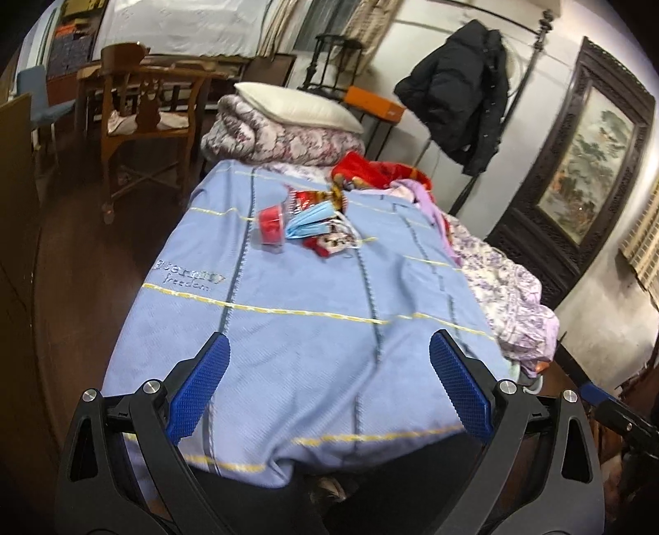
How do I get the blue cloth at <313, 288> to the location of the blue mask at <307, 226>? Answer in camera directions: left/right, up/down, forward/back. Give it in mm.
Left by 11 millimetres, up by 79 millimetres, forward by 39 millimetres
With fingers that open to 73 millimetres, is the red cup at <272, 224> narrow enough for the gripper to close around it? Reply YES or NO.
YES
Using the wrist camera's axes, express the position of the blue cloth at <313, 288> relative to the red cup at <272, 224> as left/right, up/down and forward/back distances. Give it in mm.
Right by 52 millimetres, down by 78 millimetres, back by 6 millimetres
